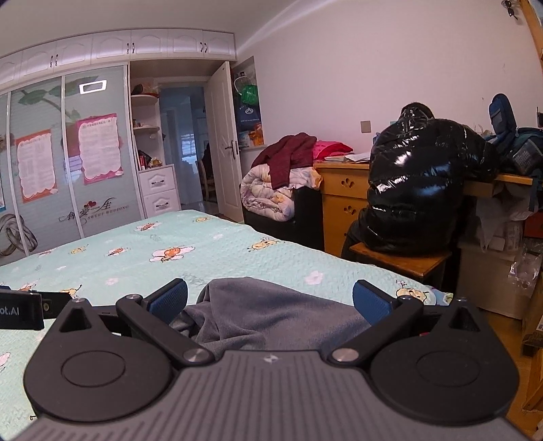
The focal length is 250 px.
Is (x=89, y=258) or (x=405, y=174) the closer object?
(x=405, y=174)

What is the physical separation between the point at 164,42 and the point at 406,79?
2.292m

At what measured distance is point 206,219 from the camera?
4.265 ft

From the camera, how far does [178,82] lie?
2658mm

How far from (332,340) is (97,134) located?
7.993 ft

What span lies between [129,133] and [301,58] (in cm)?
169.4

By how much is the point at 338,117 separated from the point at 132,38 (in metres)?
2.157

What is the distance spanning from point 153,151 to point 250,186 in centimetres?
148.1

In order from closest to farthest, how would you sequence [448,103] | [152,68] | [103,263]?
[103,263], [448,103], [152,68]

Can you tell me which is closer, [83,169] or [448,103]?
[448,103]

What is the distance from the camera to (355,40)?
4.670 ft

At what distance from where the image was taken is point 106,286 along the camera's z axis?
67.8 cm

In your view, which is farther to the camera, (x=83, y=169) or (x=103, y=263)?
(x=83, y=169)

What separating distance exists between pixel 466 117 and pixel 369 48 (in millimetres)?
810

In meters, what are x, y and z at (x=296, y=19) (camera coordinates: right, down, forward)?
(0.199, -1.808, 1.742)

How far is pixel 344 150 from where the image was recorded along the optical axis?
5.470 ft

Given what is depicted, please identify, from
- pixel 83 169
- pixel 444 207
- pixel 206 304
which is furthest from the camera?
pixel 83 169

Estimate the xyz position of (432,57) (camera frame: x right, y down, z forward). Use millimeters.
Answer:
(952, -989, 1061)

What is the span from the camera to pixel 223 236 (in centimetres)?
102.9

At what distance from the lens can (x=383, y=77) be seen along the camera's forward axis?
4.559ft

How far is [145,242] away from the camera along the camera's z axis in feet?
3.489

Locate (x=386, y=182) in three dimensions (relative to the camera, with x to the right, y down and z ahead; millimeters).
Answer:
(360, -127, 752)

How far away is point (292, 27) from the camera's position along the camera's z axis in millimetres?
1804
